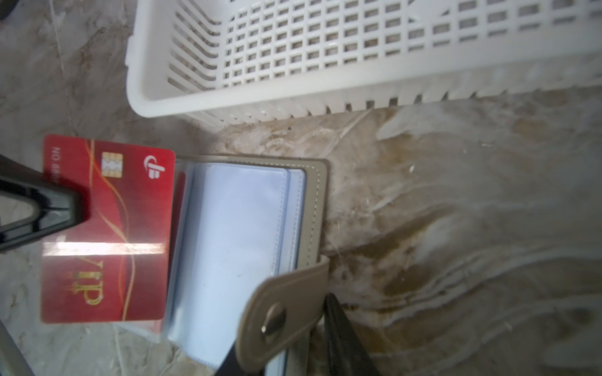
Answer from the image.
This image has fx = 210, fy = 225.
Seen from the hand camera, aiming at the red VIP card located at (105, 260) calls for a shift up.
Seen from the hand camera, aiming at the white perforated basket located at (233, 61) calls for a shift up.
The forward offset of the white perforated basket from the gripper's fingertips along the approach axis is 9 cm.
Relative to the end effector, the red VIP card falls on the left.
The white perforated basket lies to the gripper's left.
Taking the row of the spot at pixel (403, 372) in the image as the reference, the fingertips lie above it.
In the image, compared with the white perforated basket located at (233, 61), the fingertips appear lower.
